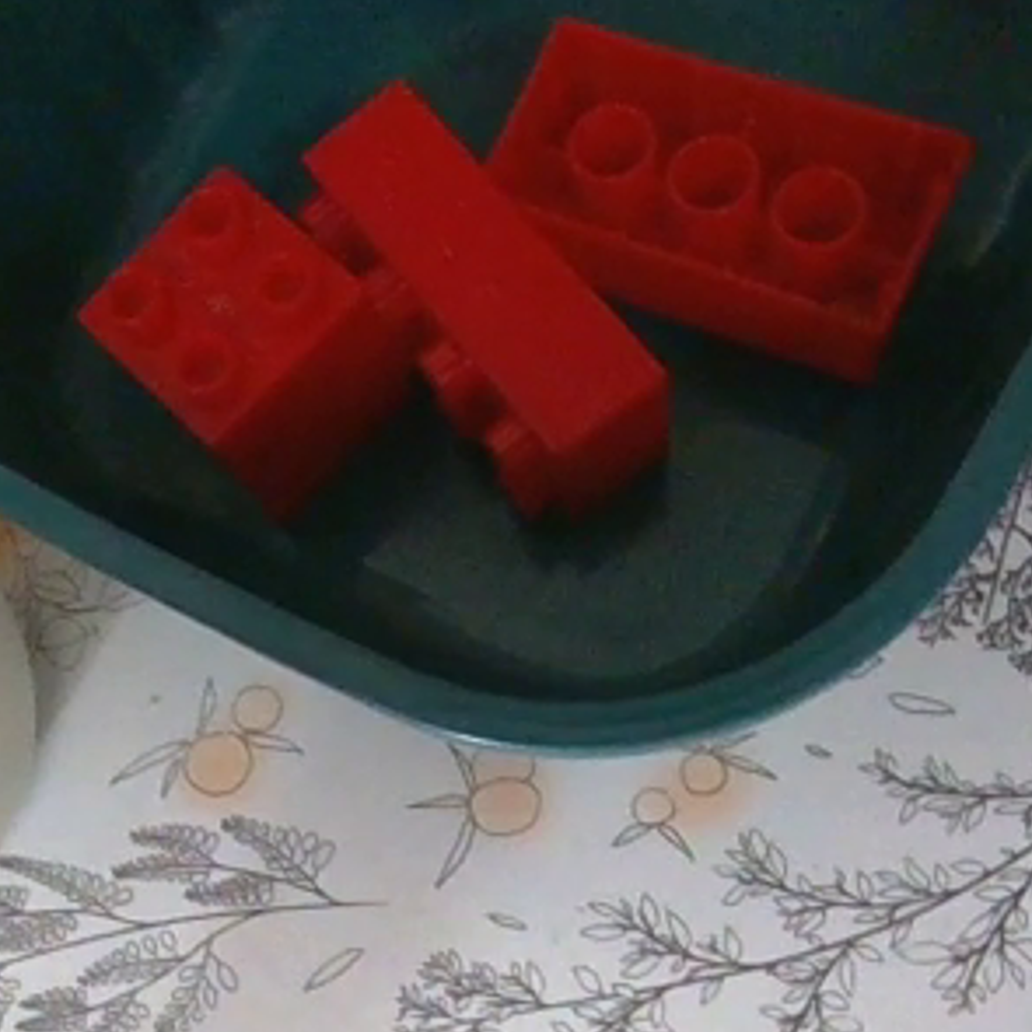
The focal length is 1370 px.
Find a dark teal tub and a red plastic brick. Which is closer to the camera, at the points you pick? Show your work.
Dark teal tub: at (89, 29), depth: about 21.9 cm
Red plastic brick: at (757, 208), depth: about 19.8 cm
Comparison: 19.8 < 21.9
Closer to the camera: red plastic brick
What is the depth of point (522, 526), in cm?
21.7
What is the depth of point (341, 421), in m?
0.21
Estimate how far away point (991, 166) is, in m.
0.21
